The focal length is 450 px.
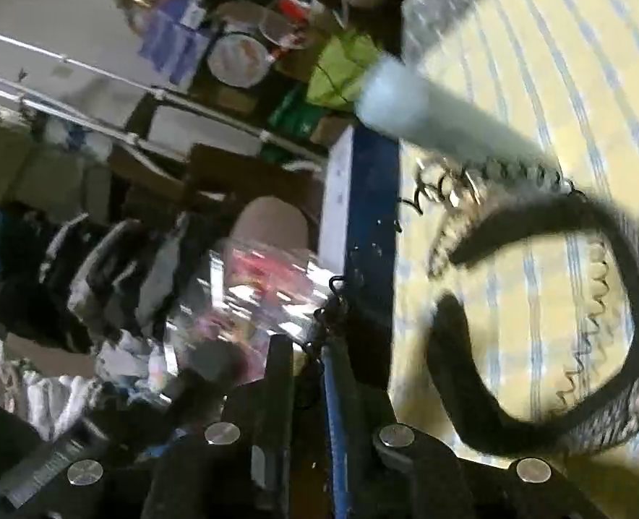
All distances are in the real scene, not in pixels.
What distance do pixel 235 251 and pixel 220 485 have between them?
157 mm

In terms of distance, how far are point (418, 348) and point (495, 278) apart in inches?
2.93

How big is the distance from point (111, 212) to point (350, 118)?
0.87 m

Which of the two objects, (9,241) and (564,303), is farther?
(9,241)

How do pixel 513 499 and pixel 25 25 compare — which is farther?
pixel 25 25

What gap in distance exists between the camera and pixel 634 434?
4.82 inches

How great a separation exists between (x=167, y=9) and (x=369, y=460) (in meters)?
1.86

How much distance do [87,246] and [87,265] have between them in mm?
97

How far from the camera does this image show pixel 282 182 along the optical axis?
2.999ft

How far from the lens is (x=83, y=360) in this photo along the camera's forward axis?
3.467 feet

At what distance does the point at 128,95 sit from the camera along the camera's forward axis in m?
1.62

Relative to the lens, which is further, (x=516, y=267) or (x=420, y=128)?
(x=516, y=267)

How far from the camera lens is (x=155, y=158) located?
43.67 inches

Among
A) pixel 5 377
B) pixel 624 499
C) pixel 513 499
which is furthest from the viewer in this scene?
pixel 5 377

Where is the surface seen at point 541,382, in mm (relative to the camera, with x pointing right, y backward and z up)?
(107, -191, -61)

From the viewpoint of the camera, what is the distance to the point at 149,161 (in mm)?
1098

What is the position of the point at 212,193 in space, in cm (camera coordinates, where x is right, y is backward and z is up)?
(-22.7, -91.7, 13.9)

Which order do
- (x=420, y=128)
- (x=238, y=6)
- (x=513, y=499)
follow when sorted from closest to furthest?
(x=513, y=499)
(x=420, y=128)
(x=238, y=6)

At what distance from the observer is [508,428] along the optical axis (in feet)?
0.59

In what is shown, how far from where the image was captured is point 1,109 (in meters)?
1.41

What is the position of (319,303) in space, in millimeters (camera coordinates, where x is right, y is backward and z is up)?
(0, -197, -20)

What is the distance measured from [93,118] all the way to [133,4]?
937 mm

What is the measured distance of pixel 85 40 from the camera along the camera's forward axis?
1.79m
